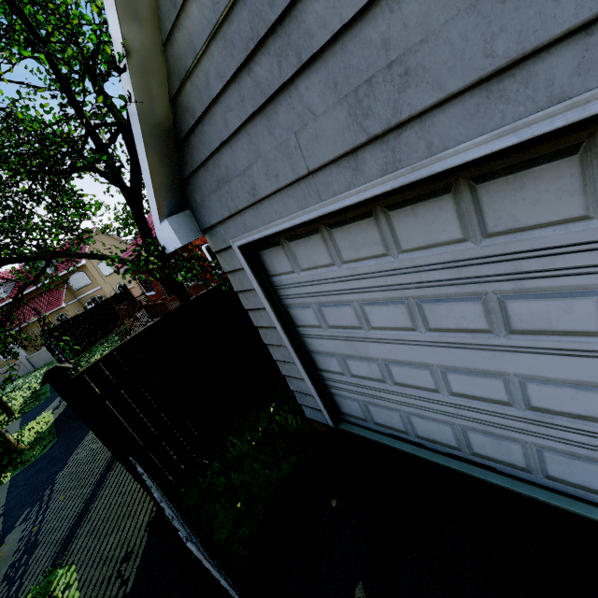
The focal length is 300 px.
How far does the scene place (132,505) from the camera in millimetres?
4930

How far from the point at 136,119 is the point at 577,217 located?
2.94 metres

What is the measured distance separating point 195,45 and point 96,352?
20057 millimetres

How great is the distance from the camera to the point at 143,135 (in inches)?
97.3

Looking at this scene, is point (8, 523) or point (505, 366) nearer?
point (505, 366)

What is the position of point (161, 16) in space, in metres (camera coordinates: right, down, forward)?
(-0.95, -1.95, 2.06)

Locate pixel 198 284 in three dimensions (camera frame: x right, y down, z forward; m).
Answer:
(-4.19, -0.60, 12.47)

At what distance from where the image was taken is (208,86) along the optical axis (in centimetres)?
212

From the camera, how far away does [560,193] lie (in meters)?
1.32

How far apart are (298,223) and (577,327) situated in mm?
1755

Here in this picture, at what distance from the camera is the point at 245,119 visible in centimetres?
206

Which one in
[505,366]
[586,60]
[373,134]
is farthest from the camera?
[505,366]

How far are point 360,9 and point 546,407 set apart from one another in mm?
2443

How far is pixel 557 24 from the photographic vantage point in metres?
1.00

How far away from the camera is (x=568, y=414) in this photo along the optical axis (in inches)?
72.2

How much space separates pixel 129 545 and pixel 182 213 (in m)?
4.68

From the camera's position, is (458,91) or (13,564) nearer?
(458,91)

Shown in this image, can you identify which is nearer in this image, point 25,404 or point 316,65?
point 316,65

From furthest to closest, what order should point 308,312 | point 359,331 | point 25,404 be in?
point 25,404, point 308,312, point 359,331

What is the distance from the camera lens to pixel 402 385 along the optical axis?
2682 millimetres

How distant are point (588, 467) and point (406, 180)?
2190mm

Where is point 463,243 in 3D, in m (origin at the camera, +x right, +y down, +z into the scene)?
(0.93, -0.31, 1.69)

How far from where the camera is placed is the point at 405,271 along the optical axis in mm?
2035
